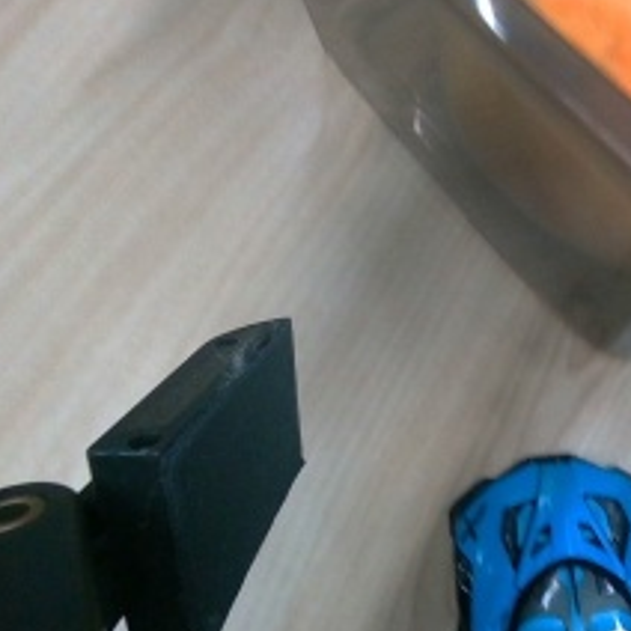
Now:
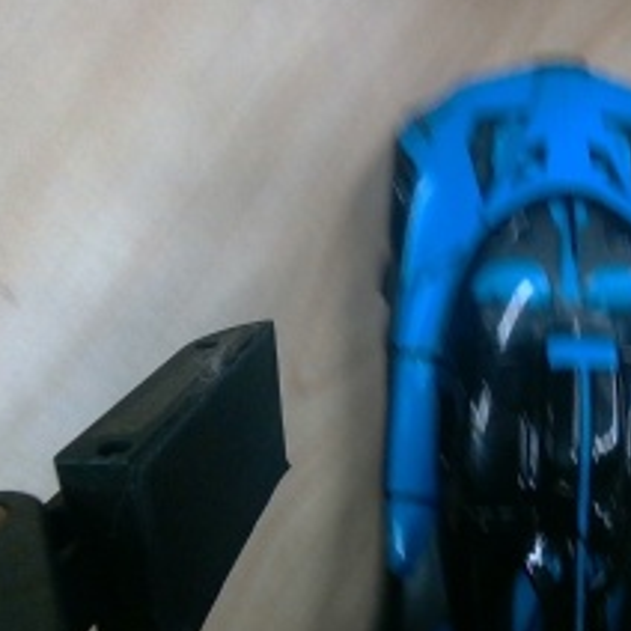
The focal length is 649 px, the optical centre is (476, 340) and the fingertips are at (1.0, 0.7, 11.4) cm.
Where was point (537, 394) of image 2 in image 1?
out of view
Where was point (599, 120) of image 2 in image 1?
[582, 500]
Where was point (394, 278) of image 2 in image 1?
out of view
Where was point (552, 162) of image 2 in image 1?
[556, 539]
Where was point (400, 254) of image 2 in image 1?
[466, 616]
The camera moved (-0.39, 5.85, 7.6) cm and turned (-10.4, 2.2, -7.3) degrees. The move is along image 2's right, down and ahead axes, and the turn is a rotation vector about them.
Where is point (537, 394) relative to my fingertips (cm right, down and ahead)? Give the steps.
Same point in image 1: out of view, so can't triangulate
Estimated depth ≈ 10.8 cm
Right of the camera = (x - centre x) × depth / focal length = (537 - 476) × 10.8 / 649 = 1.0 cm
Down from the camera = (y - centre y) × depth / focal length = (394 - 340) × 10.8 / 649 = 0.9 cm
Offset = (right, down, depth) - fingertips = (1.0, 0.9, 10.8) - (1.0, 0.7, 11.4) = (0.0, 0.2, -0.6) cm
Between the fingers? yes
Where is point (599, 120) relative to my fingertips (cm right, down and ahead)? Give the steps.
Same point in image 1: (582, 500)
Lens distortion: small
Without the rotation = (582, 500) rotated by (10.4, -2.2, 7.3) degrees = (541, 389)
Parallax in y = 389 - 120 = 269 px
Pixels from centre = 389 - 340 = 49 px
Depth = (focal length × move down - pixels from centre × move ahead) / parallax = (649 × 5.85 - 49 × 7.6) / 269 = (3796.65 - 372.4) / 269 = 3424.25 / 269 = 12.7 cm
Right of the camera = (x - centre x) × depth / focal length = (599 - 476) × 12.7 / 649 = 2.4 cm
Down from the camera = (y - centre y) × depth / focal length = (120 - 340) × 12.7 / 649 = -4.3 cm
Offset = (right, down, depth) - fingertips = (2.4, -4.3, 12.7) - (1.0, 0.7, 11.4) = (1.4, -5.0, 1.3) cm
Between the fingers? no
